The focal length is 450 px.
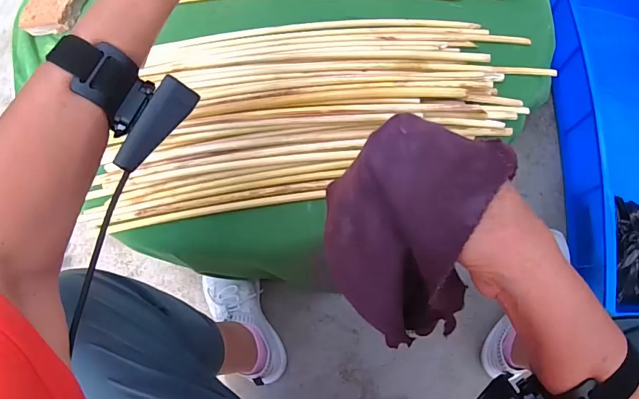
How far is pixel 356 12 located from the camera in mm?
577

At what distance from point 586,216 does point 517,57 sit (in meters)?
0.282

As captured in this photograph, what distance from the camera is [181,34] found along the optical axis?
1.939 feet

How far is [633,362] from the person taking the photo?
196mm

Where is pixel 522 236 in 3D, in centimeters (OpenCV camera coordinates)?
(10.1, 1.5, 20.6)

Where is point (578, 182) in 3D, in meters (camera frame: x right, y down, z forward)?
(0.432, -0.046, 0.656)

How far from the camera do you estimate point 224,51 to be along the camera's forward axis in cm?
56.6

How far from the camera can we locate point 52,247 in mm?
245

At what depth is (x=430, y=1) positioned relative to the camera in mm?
572

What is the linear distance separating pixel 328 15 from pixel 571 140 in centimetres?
45.3

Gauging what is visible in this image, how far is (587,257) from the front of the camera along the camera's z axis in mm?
632

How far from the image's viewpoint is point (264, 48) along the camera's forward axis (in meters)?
0.558

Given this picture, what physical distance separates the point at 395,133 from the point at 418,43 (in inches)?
14.51

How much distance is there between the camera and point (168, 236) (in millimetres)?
550

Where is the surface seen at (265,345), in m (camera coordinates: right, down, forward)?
(-0.081, 0.220, 0.643)

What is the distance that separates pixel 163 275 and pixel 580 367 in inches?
28.07

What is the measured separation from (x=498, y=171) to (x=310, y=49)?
392mm
